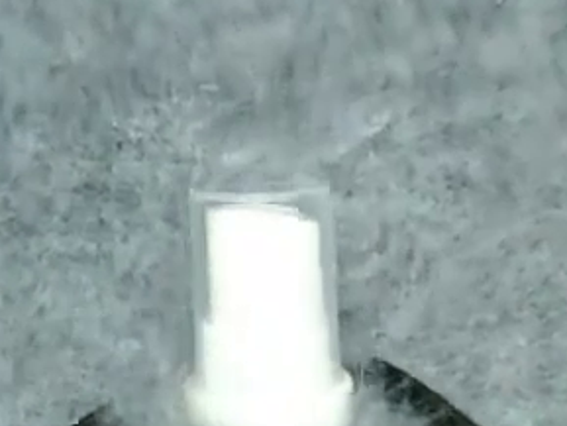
**Can you tell how far the spot at pixel (152, 114) is from the camera (centimeters)?**
Approximately 11.4 cm.

**how far is it the spot at pixel (520, 30) to the spot at pixel (152, 114)
[centimeters]**
Approximately 4.7 cm.

**Distance of the spot at pixel (134, 175) from the lens (centimeters)?**
Approximately 11.7 cm.

**How much is the distance from the spot at pixel (305, 179) to the spot at pixel (134, 175) (centimeters)?**
Approximately 2.3 cm.

**I need the actual distance from the spot at pixel (248, 311) to the spot at pixel (338, 307), not the on-screen one. [centimeters]**
Approximately 2.1 cm.

